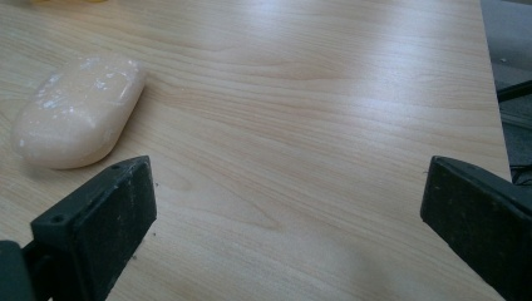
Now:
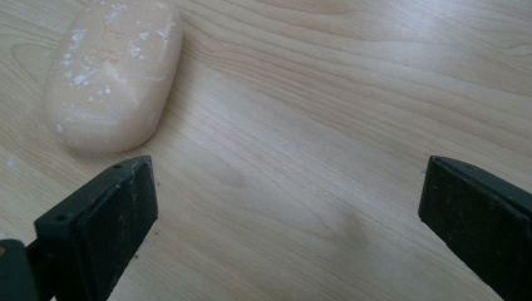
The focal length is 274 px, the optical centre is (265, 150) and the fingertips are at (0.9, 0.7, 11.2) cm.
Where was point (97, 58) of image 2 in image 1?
[67, 90]
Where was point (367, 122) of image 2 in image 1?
[304, 133]
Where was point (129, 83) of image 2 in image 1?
[91, 105]
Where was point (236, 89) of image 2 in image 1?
[189, 118]
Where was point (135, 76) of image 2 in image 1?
[97, 100]
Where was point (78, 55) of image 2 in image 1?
[51, 90]
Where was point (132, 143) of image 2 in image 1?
[88, 155]
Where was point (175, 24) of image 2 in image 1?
[138, 70]
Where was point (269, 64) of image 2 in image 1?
[218, 100]
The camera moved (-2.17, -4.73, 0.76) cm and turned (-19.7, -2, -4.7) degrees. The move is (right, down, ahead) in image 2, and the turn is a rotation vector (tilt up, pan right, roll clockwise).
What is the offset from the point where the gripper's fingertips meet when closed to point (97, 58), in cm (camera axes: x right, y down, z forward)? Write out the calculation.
In image 1: (67, 90)
Lens distortion: small
With the camera's turn undone = (67, 90) rotated by (19.7, 2, 4.7) degrees = (61, -37)
Disparity in y = -37 − 58 = -95 px
Pixels from centre = -37 − 150 = -187 px
Depth = (focal length × move down − pixels from centre × move ahead) ÷ disparity = (274 × (-4.73) − (-187) × 0.76) ÷ (-95) = (-1296.02 − (-142.12)) ÷ (-95) = -1153.9 ÷ (-95) = 12.1 cm
Right of the camera = (x − centre x) × depth ÷ focal length = (97 − 265) × 12.1 ÷ 274 = -7.4 cm
Down from the camera = (y − centre y) × depth ÷ focal length = (58 − 150) × 12.1 ÷ 274 = -4.1 cm
From the fingertips = (right, down, depth) − fingertips = (-7.4, -4.1, 12.1) − (0.9, 0.7, 11.2) = (-8.3, -4.8, 0.9) cm
Between the fingers? no
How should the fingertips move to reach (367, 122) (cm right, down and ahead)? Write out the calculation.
In image 1: (304, 133)
Lens distortion: small
With the camera's turn undone = (304, 133) rotated by (19.7, 2, 4.7) degrees = (323, 36)
Disparity in y = 36 − 122 = -86 px
Pixels from centre = 36 − 150 = -114 px
Depth = (focal length × move down − pixels from centre × move ahead) ÷ disparity = (274 × (-4.73) − (-114) × 0.76) ÷ (-86) = (-1296.02 − (-86.64)) ÷ (-86) = -1209.38 ÷ (-86) = 14.1 cm
Right of the camera = (x − centre x) × depth ÷ focal length = (367 − 265) × 14.1 ÷ 274 = 5.2 cm
Down from the camera = (y − centre y) × depth ÷ focal length = (122 − 150) × 14.1 ÷ 274 = -1.4 cm
From the fingertips = (right, down, depth) − fingertips = (5.2, -1.4, 14.1) − (0.9, 0.7, 11.2) = (4.3, -2.1, 2.9) cm
Between the fingers? no
